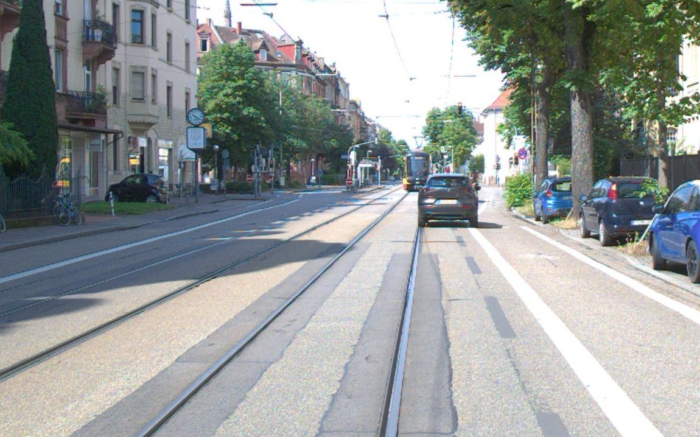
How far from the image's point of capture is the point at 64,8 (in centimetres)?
4838

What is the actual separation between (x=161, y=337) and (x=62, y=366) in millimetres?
1406

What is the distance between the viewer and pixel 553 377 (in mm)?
7452

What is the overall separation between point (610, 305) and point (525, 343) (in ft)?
9.89

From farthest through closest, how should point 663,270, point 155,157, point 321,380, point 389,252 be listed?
1. point 155,157
2. point 389,252
3. point 663,270
4. point 321,380

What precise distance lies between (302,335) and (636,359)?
3.13 metres

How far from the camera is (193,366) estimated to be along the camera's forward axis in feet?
26.4

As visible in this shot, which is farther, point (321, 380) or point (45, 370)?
point (45, 370)

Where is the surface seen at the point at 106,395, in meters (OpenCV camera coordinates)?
(-1.68, 1.17, 7.10)

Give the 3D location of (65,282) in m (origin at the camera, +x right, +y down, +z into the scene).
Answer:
(-4.13, 0.88, 14.90)

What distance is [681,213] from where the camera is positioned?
1501 cm

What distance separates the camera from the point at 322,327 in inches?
391

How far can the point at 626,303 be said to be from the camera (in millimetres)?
11747

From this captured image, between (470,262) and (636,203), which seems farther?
(636,203)

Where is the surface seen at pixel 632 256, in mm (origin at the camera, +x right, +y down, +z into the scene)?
(5265, 683, 17991)

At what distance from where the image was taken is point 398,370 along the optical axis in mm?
7831

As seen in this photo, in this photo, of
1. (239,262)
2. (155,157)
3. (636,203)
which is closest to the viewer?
(239,262)

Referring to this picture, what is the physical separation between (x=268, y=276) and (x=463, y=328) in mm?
5819

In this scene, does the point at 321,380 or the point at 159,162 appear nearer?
the point at 321,380

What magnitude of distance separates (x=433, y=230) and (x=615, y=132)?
30283mm

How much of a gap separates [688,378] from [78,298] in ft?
26.6

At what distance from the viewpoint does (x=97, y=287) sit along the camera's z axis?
14.0 metres

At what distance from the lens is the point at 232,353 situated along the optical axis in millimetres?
8617
